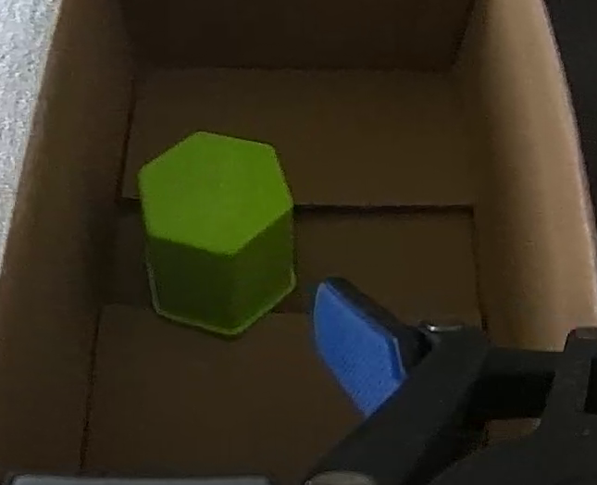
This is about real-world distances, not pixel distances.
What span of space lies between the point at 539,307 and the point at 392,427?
134mm

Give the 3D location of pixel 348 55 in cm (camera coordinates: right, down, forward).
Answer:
(2.2, -7.5, 27.6)

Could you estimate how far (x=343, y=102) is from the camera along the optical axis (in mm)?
277

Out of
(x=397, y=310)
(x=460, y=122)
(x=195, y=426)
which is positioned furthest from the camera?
(x=460, y=122)

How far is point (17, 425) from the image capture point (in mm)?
158

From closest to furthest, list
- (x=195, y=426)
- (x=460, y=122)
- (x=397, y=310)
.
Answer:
(x=195, y=426), (x=397, y=310), (x=460, y=122)

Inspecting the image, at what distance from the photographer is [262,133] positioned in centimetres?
27.0

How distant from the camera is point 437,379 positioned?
3.70 inches

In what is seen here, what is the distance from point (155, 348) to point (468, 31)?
16.8 centimetres

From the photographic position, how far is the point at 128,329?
0.234m

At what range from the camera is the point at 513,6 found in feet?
0.699

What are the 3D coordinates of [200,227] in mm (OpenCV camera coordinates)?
(-29, -4, 199)

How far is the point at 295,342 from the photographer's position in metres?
0.233

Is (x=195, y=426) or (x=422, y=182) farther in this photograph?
(x=422, y=182)

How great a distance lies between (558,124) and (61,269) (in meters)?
0.148

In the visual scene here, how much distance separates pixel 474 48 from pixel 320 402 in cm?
14.2

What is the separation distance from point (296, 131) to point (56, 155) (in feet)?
0.376

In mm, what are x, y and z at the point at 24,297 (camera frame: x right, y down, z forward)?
(-67, 15, 161)

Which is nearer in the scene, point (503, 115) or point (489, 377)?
point (489, 377)

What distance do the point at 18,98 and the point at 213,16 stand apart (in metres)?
0.100

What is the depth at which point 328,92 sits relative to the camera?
0.279 metres

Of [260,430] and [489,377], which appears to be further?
[260,430]

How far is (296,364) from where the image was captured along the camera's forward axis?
0.756 ft
